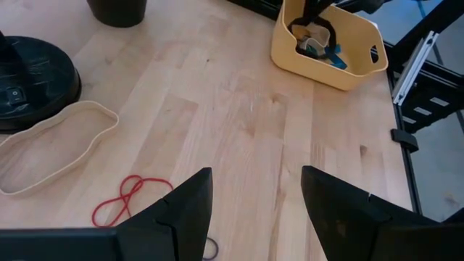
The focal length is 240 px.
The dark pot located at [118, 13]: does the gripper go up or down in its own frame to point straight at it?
Up.
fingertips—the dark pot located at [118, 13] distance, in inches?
14.5 in.
